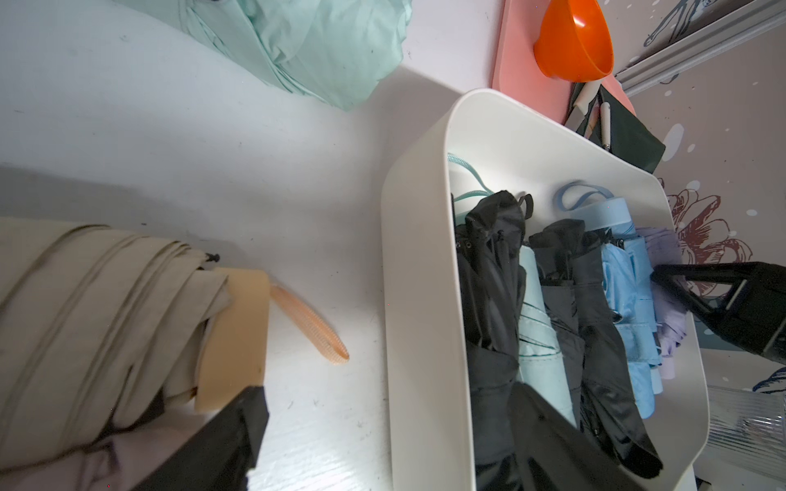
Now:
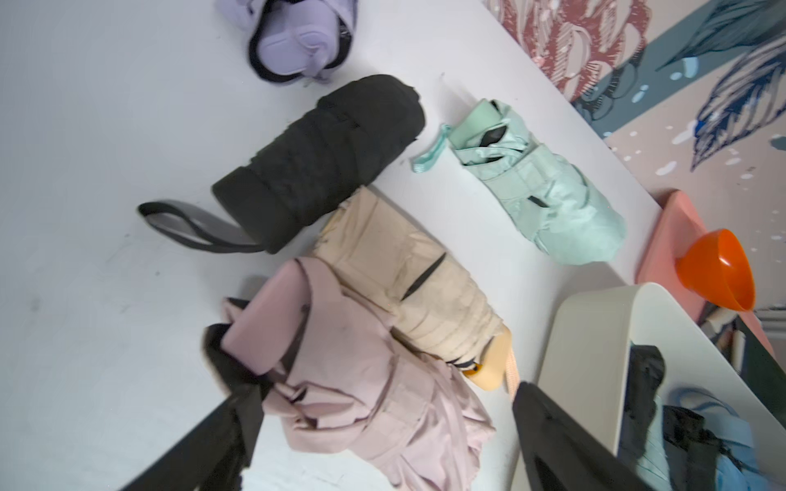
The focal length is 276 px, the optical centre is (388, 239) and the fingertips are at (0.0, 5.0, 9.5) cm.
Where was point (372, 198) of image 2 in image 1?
out of view
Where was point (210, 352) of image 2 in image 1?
out of view
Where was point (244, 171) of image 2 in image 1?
out of view
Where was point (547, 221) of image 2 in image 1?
[263, 35]
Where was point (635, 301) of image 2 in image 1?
[447, 130]
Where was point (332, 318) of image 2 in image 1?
out of view
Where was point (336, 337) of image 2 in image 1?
out of view
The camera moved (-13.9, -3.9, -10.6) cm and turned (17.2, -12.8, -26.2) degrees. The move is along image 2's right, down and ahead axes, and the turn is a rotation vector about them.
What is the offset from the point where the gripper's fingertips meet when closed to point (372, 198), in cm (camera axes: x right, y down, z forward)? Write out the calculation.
Match in image 1: out of view, so can't triangulate
Estimated depth: about 18.6 cm
Right of the camera: about -1.0 cm
Down from the camera: about -2.6 cm
From the fingertips = (right, down, depth) - fingertips = (-1.0, -2.6, 18.6) - (0.0, 5.0, 9.5) = (-1.0, -7.6, 9.1) cm
Between the fingers? no
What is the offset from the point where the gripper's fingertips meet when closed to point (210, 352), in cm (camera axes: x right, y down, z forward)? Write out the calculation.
Match in image 1: out of view, so can't triangulate
Estimated depth: about 11.9 cm
Right of the camera: about -7.7 cm
Down from the camera: about 4.6 cm
From the fingertips = (right, down, depth) - fingertips = (-7.7, 4.6, 11.9) - (0.0, 5.0, 9.5) = (-7.7, -0.4, 2.4) cm
Between the fingers? no
